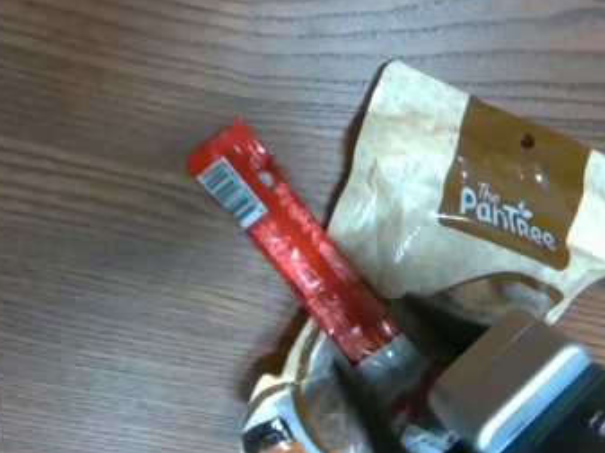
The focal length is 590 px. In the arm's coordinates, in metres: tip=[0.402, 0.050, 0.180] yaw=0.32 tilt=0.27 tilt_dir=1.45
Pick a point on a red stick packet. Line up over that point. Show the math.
Red stick packet: pixel (232, 166)
Going straight down, the gripper lands at: (247, 184)
Error right in the picture ≈ -0.006 m
Error up in the picture ≈ 0.008 m
Picture right, in the arm's axes = (cos(yaw), sin(yaw)) = (cos(0.32), sin(0.32)) = (0.949, 0.315)
Picture up, in the arm's axes = (-sin(yaw), cos(yaw)) = (-0.315, 0.949)
Move = error right × picture right + error up × picture up = -0.006 × (0.949, 0.315) + 0.008 × (-0.315, 0.949) = (-0.008, 0.006) m
New position = tip + move = (0.402, 0.050) + (-0.008, 0.006) = (0.394, 0.056) m
Distance to move = √((-0.008)² + 0.006²) = 0.010 m
Lined up to begin with (within 0.02 m)? 0.010 < 0.02, so yes
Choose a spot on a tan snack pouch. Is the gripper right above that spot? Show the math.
Tan snack pouch: pixel (489, 218)
Going straight down, the gripper lands at: (247, 184)
Error right in the picture ≈ 0.110 m
Error up in the picture ≈ -0.013 m
Picture right, in the arm's axes = (cos(yaw), sin(yaw)) = (cos(0.32), sin(0.32)) = (0.949, 0.315)
Picture up, in the arm's axes = (-sin(yaw), cos(yaw)) = (-0.315, 0.949)
Move = error right × picture right + error up × picture up = 0.110 × (0.949, 0.315) + (-0.013) × (-0.315, 0.949) = (0.108, 0.022) m
New position = tip + move = (0.402, 0.050) + (0.108, 0.022) = (0.510, 0.072) m
Distance to move = √(0.108² + 0.022²) = 0.110 m
Lined up (within 0.02 m)? 0.110 ≥ 0.02, so no
